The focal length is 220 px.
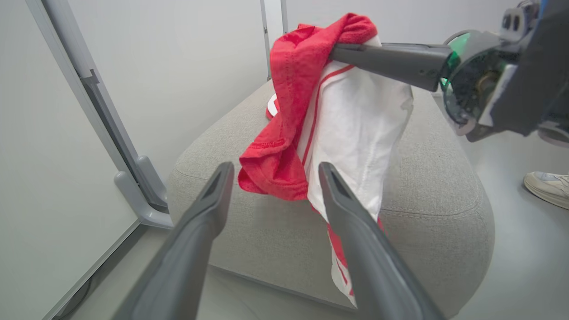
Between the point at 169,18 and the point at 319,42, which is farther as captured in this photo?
the point at 169,18

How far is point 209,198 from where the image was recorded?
8.4 centimetres

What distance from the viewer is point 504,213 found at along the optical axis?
63.3cm

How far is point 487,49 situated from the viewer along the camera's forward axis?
0.107 m

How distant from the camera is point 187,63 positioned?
2.644 ft

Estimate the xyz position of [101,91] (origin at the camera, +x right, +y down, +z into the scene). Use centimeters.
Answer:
(-46.7, -17.4, 53.9)

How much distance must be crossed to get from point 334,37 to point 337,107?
0.053 meters

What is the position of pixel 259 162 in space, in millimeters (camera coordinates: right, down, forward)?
(-24, 2, 214)

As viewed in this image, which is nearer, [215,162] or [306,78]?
[306,78]

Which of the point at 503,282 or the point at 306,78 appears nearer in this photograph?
the point at 306,78

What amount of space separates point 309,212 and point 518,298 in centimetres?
54.5

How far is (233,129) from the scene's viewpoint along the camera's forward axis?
479 millimetres

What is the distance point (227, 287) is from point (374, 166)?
0.550 meters

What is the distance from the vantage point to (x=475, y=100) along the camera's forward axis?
123mm

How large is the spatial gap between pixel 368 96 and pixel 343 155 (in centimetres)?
5.1

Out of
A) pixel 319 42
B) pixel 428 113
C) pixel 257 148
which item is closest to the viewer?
pixel 319 42

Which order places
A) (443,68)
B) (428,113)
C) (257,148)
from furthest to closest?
(428,113) > (257,148) > (443,68)

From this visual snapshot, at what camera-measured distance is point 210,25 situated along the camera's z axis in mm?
894

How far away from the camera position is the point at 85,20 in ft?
1.573

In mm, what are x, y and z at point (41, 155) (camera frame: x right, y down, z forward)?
(-513, -8, 435)

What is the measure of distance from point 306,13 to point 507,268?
132.0 centimetres

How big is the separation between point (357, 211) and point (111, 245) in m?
0.773

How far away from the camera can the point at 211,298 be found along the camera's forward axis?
54.8 centimetres
